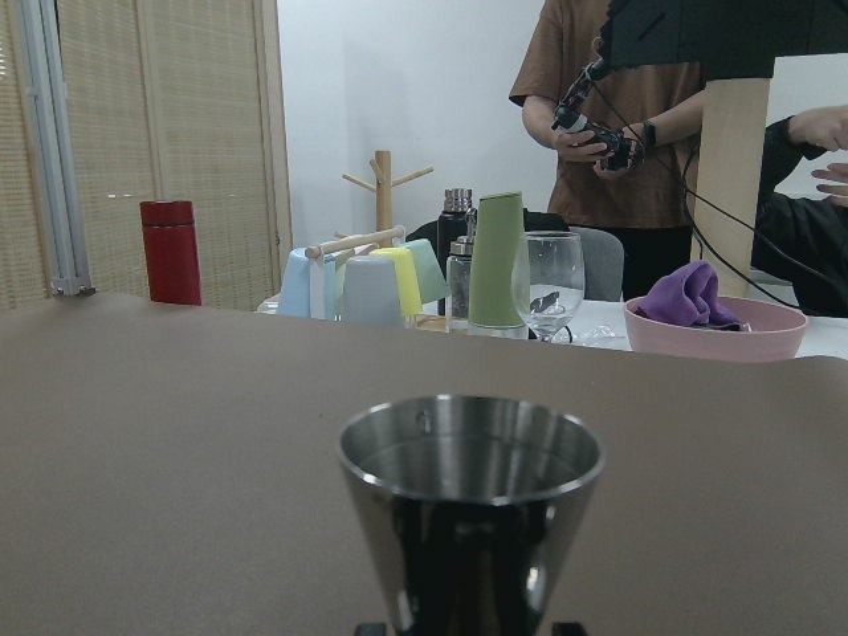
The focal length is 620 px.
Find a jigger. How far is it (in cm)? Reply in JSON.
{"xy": [469, 486], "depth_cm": 13.3}
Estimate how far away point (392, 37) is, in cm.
250.2
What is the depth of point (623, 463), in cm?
34.4
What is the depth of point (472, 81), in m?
2.43
